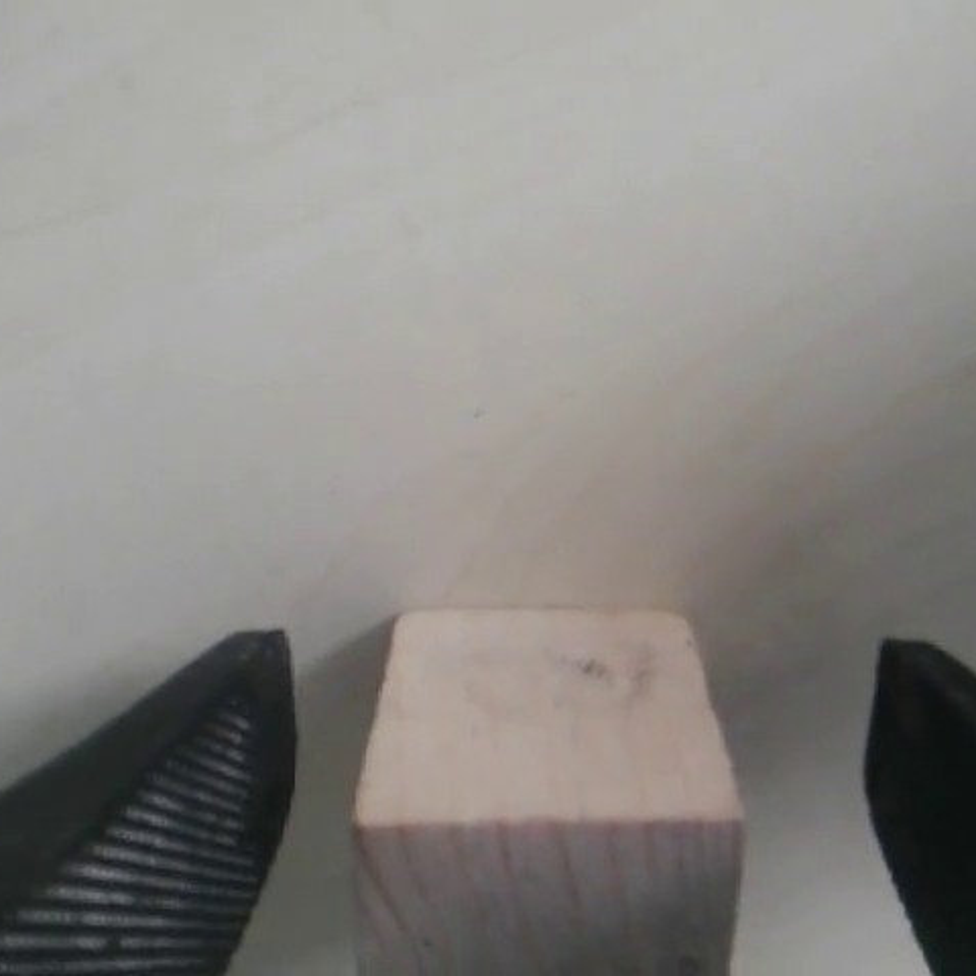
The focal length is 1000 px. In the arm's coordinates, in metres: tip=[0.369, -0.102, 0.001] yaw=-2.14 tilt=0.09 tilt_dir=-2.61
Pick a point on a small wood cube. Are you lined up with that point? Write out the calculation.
Small wood cube: pixel (550, 814)
Where the gripper would land: (597, 709)
Error right in the picture ≈ -0.007 m
Error up in the picture ≈ 0.003 m
Picture right, in the arm's axes = (cos(yaw), sin(yaw)) = (cos(-2.14), sin(-2.14)) = (-0.539, -0.842)
Picture up, in the arm's axes = (-sin(yaw), cos(yaw)) = (0.842, -0.539)
Move = error right × picture right + error up × picture up = -0.007 × (-0.539, -0.842) + 0.003 × (0.842, -0.539) = (0.006, 0.004) m
Goal = tip + move = (0.369, -0.102) + (0.006, 0.004) = (0.375, -0.098) m
Length of the move = √(0.006² + 0.004²) = 0.007 m
Lined up (within 0.02 m)? 0.007 < 0.02, so yes
